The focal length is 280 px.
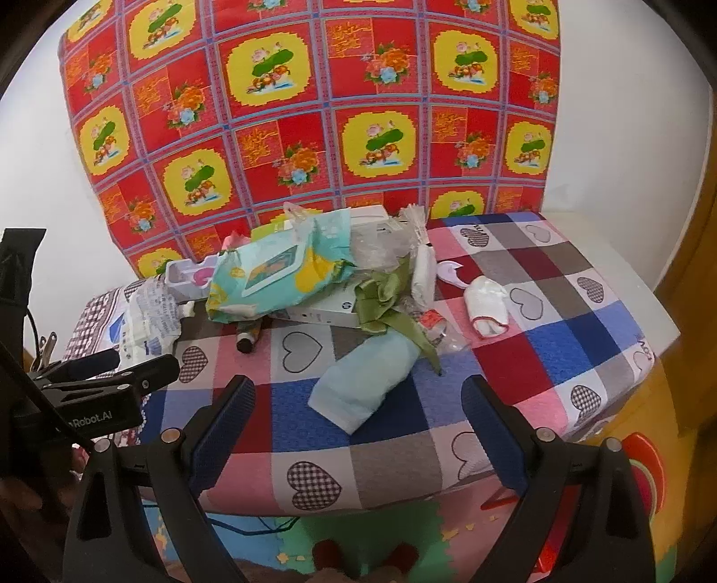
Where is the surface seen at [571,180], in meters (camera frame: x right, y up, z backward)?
(0.482, 0.274, -0.443)

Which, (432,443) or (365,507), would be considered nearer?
(365,507)

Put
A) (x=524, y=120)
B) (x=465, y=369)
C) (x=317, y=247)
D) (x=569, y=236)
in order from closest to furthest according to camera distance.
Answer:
(x=465, y=369) → (x=317, y=247) → (x=524, y=120) → (x=569, y=236)

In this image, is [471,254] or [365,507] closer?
[365,507]

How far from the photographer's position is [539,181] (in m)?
0.442

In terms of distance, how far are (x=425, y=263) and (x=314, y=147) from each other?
0.237 meters

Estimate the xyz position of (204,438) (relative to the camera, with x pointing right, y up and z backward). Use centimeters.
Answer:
(-4.7, -4.2, -6.7)

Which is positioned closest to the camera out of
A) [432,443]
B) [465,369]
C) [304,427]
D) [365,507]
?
[365,507]

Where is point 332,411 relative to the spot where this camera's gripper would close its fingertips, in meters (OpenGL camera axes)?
(-0.026, -0.064, -0.108)

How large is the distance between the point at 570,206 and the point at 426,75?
469mm

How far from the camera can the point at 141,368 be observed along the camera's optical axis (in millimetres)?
123

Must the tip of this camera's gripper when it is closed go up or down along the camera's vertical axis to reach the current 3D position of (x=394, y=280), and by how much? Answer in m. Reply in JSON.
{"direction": "up", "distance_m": 0.060}

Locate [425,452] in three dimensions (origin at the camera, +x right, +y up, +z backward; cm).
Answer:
(5.8, -13.3, -21.2)

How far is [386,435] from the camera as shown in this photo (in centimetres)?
22.8

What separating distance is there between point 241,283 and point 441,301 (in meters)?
0.263

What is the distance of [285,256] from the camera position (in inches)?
12.82

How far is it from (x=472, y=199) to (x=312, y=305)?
1.195 feet

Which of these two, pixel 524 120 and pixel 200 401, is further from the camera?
pixel 524 120

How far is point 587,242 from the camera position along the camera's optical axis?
0.402m

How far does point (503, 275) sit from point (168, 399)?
476 mm

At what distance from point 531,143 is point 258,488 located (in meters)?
0.647

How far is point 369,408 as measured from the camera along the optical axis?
23.7cm

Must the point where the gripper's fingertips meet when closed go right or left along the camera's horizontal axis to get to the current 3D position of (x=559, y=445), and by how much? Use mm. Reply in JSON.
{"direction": "right", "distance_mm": 60}

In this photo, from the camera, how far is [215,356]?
0.307 m

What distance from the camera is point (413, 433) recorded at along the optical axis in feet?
0.741

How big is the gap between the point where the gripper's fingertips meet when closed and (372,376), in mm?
127

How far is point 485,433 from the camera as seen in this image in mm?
83
